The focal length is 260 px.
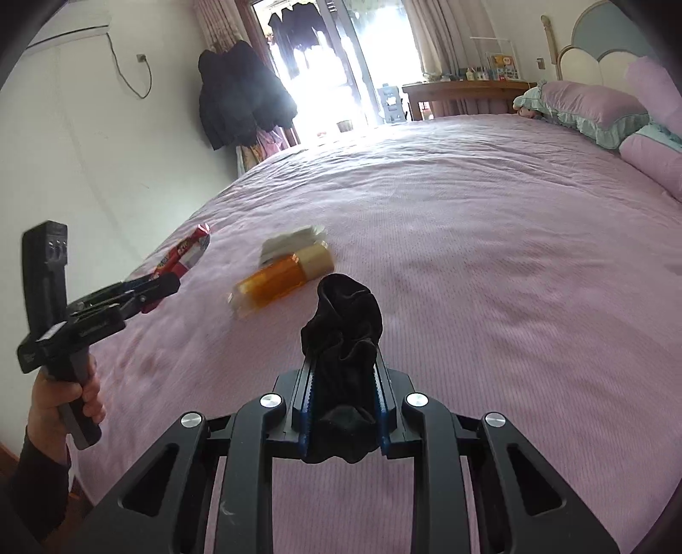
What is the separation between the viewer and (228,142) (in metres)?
1.786

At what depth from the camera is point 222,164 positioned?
1949mm

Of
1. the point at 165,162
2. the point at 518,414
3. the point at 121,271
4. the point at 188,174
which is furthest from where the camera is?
the point at 188,174

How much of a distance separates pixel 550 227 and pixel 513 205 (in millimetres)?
73

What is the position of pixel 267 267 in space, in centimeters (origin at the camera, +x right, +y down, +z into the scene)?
(-7.8, -2.0, 27.6)

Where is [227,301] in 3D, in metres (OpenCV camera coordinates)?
(-0.136, 0.018, 0.297)

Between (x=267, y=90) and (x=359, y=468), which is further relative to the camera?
(x=267, y=90)

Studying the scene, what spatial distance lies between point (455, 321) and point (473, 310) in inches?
0.77

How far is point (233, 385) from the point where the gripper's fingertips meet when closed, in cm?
12.6

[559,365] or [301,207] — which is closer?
[559,365]

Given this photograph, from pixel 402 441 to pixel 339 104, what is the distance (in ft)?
9.173

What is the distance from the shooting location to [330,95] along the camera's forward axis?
2.115 metres

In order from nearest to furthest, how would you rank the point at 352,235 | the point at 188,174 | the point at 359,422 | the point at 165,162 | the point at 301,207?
the point at 359,422
the point at 352,235
the point at 301,207
the point at 165,162
the point at 188,174

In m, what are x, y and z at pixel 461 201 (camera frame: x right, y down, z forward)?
(0.176, -0.122, 0.335)

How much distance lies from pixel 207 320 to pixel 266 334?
98 millimetres

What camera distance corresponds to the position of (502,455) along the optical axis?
1.99 inches

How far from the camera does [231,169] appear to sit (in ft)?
6.745

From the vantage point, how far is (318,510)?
0.112 meters

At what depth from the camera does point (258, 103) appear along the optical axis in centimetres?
170.2

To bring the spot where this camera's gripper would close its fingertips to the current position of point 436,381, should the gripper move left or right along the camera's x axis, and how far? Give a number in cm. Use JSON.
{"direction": "right", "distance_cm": 6.4}

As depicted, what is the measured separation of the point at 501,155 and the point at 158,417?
758 mm

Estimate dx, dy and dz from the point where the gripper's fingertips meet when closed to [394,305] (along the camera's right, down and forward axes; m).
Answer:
(0.045, -0.020, 0.093)

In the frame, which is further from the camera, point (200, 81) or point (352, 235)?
point (200, 81)

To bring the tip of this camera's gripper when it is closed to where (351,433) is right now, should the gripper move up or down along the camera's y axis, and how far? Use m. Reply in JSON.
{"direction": "down", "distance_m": 0.019}

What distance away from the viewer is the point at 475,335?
176 millimetres

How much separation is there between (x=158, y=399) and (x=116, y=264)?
1.375 metres

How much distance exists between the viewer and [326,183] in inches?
21.57
